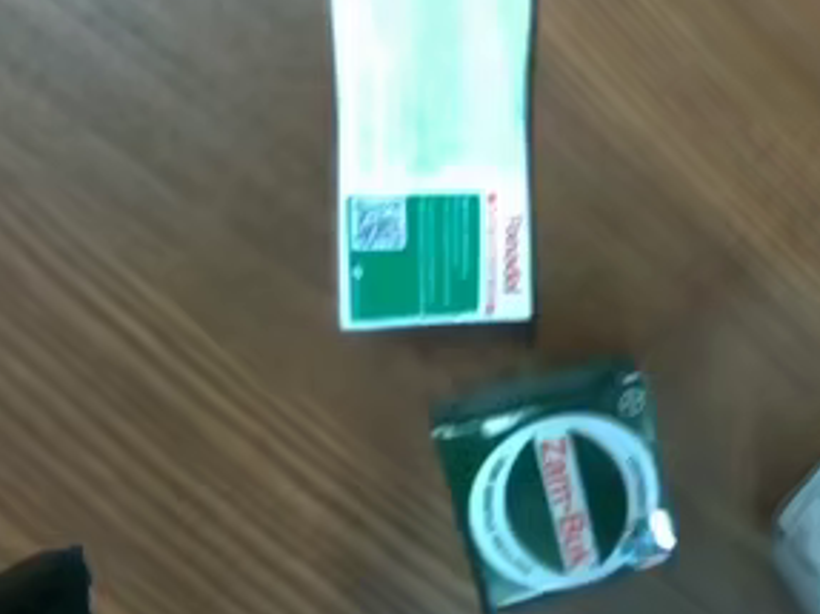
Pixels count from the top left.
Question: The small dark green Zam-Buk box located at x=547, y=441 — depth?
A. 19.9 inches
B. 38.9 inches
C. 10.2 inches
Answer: C. 10.2 inches

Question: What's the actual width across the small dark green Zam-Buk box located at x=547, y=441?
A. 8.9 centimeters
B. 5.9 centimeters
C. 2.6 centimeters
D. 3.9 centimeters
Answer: B. 5.9 centimeters

